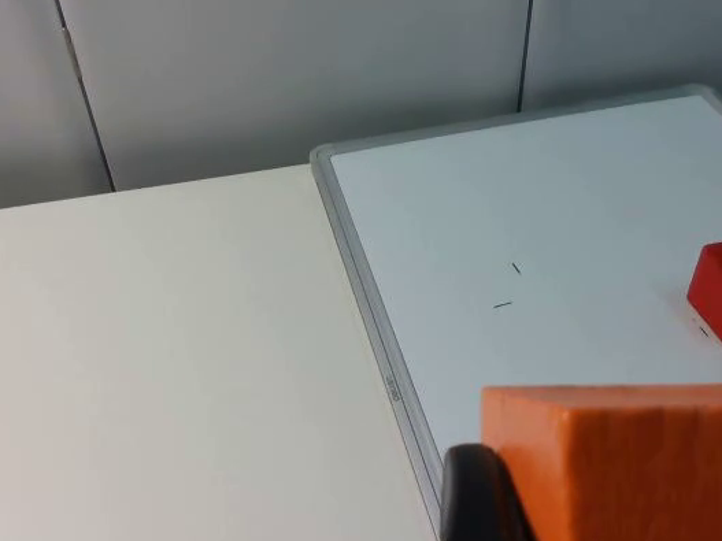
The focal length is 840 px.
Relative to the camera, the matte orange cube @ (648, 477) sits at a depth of 93mm.
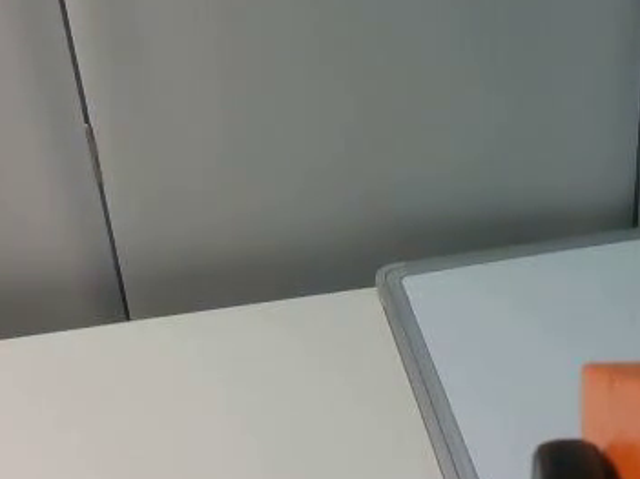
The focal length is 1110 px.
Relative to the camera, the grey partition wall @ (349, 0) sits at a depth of 762mm.
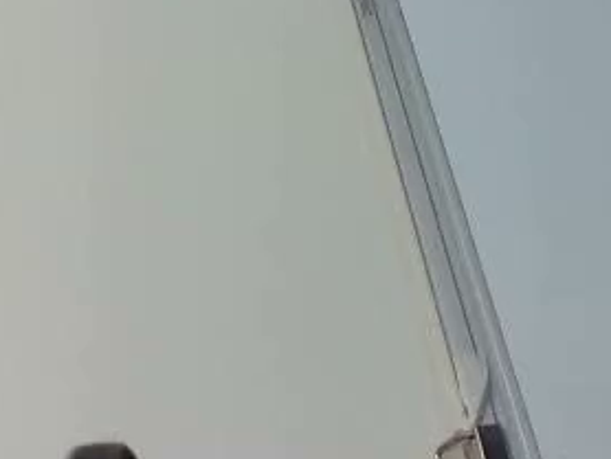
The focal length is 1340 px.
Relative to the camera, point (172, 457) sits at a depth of 435mm.
